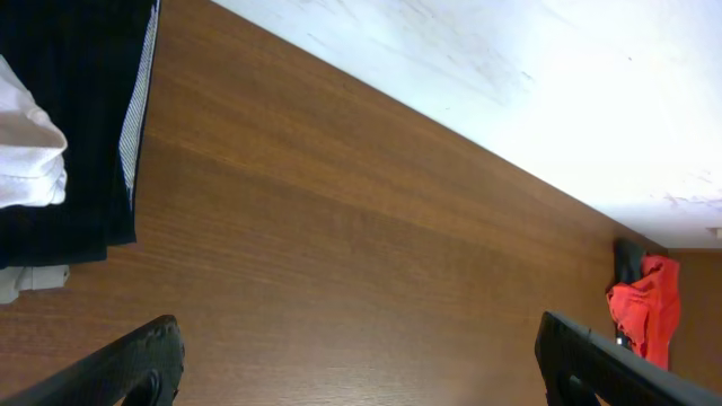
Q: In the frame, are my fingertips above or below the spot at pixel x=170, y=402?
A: above
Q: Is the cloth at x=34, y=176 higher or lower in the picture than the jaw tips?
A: higher
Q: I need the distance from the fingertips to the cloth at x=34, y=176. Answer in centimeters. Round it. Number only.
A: 23
